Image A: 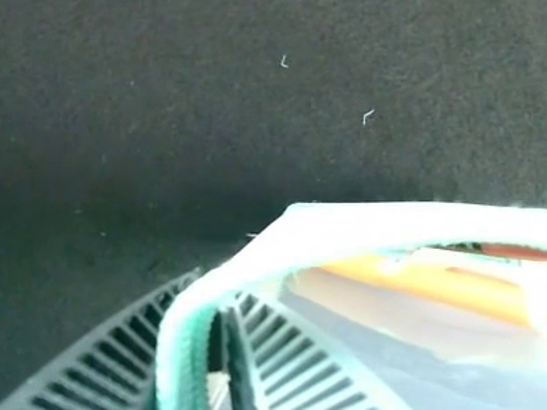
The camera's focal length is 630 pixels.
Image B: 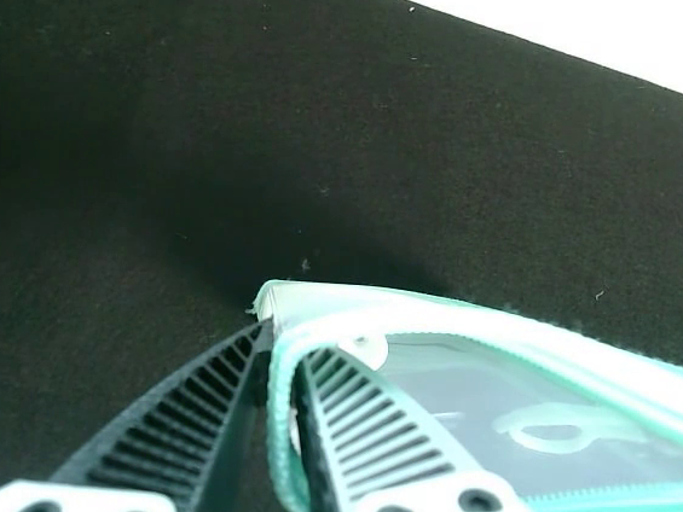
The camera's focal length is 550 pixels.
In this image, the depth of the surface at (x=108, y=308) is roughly 22.9 centimeters.
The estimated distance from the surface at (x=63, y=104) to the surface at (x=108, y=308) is 8.9 centimeters.
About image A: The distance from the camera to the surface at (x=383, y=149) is 25.1 centimeters.
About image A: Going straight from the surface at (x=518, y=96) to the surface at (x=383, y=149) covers 5.8 centimeters.
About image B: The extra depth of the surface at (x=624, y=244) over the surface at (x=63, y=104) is 4.9 centimeters.
